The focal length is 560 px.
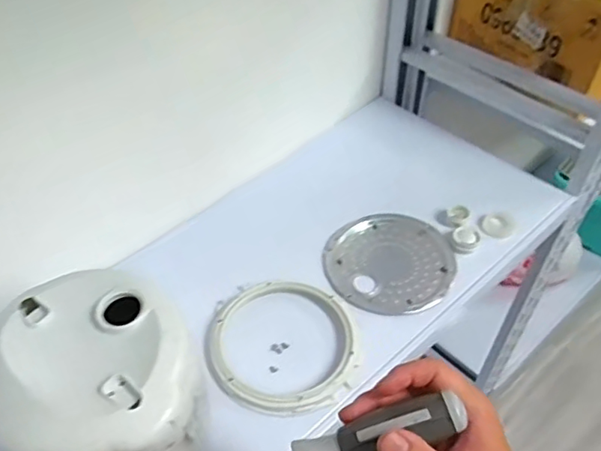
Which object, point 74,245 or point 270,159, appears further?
point 270,159

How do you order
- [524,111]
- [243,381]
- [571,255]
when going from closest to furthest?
1. [243,381]
2. [524,111]
3. [571,255]

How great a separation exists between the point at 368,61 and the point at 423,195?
0.280m

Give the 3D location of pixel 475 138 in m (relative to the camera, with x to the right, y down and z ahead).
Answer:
(0.348, -0.171, 1.164)

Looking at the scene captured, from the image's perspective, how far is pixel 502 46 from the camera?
1119 millimetres

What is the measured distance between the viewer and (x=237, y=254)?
127.4 cm

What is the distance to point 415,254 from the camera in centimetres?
85.2

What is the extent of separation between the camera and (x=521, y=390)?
1.819 meters

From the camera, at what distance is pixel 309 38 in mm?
1075

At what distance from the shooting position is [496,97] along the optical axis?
41.20 inches

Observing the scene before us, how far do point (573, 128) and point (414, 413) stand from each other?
2.361 feet

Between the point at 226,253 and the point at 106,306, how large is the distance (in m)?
0.737

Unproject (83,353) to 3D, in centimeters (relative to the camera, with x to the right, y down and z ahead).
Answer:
(-19.9, 11.8, 49.5)

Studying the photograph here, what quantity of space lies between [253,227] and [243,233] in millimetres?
26

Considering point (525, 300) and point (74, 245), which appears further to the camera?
point (525, 300)

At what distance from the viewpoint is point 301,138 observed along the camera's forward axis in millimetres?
1189

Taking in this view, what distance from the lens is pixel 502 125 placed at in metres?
1.062

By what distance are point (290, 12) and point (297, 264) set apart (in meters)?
0.529

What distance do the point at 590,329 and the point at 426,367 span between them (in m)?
1.610

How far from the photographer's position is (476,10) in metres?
1.142

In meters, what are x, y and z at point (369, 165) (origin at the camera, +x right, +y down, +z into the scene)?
(0.141, -0.122, 1.182)

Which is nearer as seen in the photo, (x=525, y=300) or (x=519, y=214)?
(x=519, y=214)

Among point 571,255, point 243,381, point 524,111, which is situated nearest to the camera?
point 243,381
